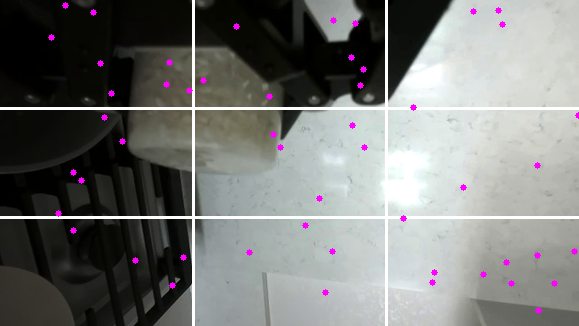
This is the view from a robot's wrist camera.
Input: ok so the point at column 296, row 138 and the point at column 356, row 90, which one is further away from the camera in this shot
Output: the point at column 296, row 138
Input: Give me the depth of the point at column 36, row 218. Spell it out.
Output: three hundred thirteen millimetres
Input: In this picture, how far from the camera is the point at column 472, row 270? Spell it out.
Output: four hundred eighty-two millimetres
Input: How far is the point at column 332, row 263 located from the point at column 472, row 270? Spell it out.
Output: two hundred five millimetres
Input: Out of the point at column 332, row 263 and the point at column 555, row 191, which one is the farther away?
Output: the point at column 332, row 263
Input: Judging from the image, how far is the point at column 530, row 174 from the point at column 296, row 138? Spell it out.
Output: three hundred fifteen millimetres
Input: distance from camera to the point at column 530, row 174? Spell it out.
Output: four hundred thirty millimetres
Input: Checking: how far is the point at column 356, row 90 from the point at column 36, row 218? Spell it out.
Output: three hundred thirty-five millimetres
